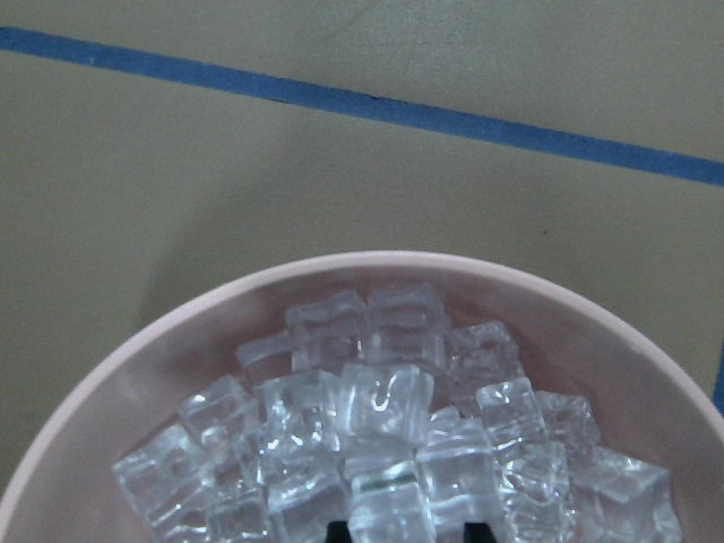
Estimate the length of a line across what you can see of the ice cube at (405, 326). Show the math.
True size ≈ 2.5 cm
Edges: (369, 324), (446, 330)
Apparent size = √((446 − 369)² + (330 − 324)²) = 77 px
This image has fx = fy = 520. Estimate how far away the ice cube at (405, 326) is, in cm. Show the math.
Depth = focal length × true size / apparent size = 520 × 2.5 / 77 = 16.9 cm
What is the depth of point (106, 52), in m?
0.218
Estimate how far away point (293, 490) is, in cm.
16.3
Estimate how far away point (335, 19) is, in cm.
21.9
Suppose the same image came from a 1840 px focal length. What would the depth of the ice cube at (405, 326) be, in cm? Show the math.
Depth = focal length × true size / apparent size = 1840 × 2.5 / 77 = 59.7 cm
